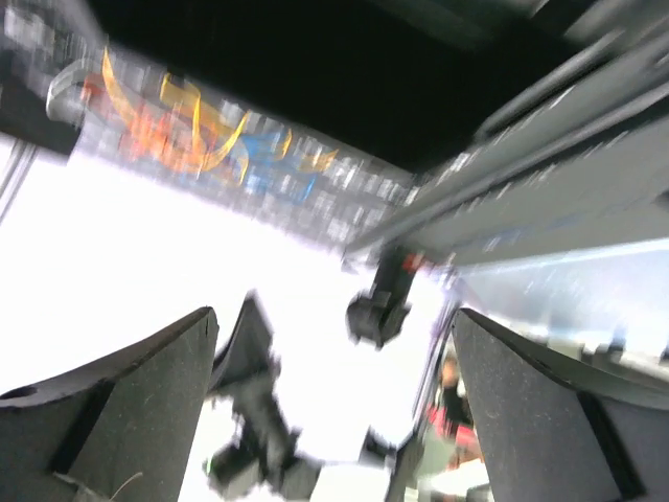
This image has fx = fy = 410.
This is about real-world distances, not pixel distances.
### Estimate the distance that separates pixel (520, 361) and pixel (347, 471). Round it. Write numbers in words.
sixty-eight centimetres

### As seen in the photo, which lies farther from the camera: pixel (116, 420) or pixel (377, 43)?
pixel (377, 43)

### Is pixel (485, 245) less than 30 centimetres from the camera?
no

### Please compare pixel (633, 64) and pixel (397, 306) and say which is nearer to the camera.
pixel (633, 64)

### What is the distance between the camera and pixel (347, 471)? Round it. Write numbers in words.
sixty-eight centimetres

